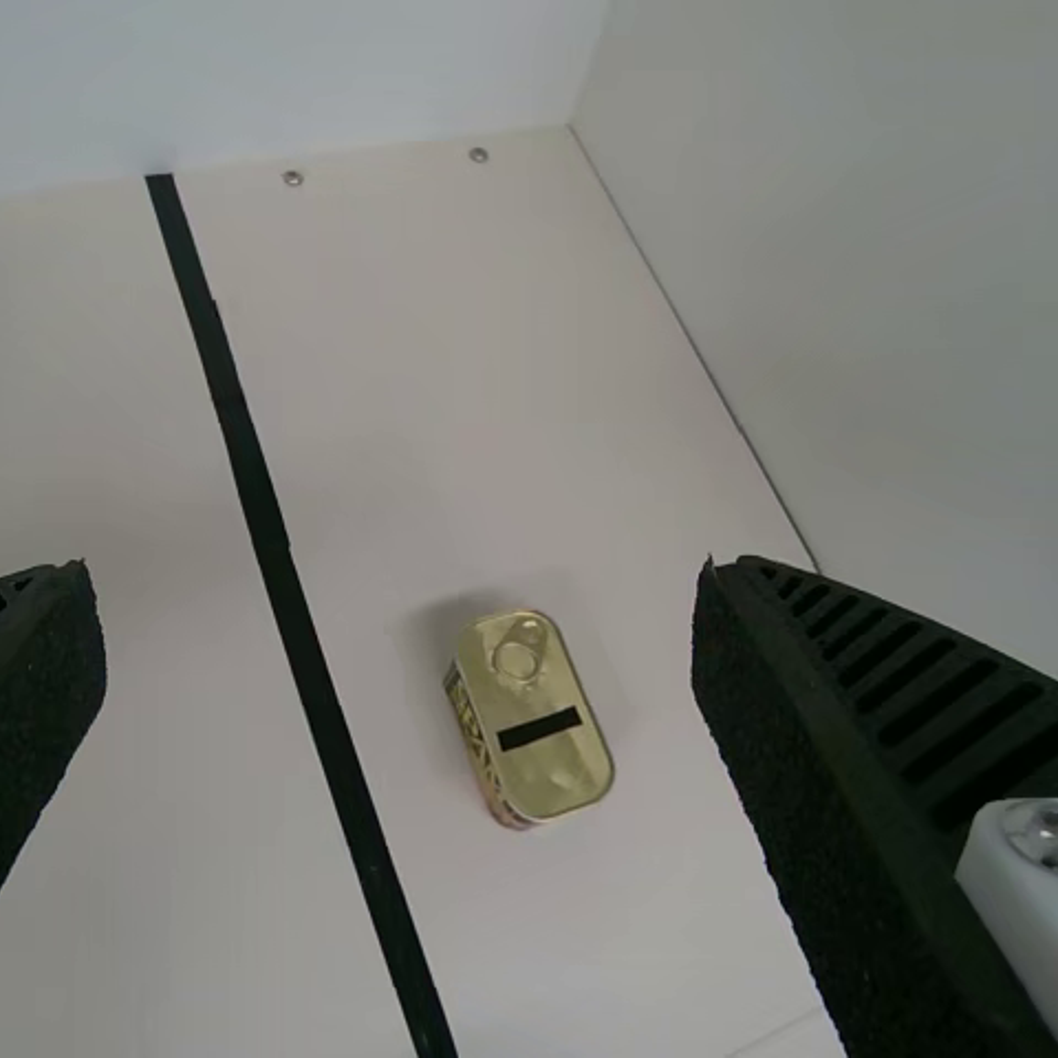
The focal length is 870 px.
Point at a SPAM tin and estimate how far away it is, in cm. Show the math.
Location: (530, 717)
Edge pixels: (484, 618), (563, 814)
Span in the image = sqrt((563 - 484)^2 + (814 - 618)^2) = 211 px
Actual span ≈ 10.0 cm
Distance = focal length * actual span / span in the image = 870 * 10.0 / 211 = 41.2 cm
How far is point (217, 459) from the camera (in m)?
0.498
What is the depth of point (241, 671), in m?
0.448
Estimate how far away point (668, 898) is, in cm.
43.3
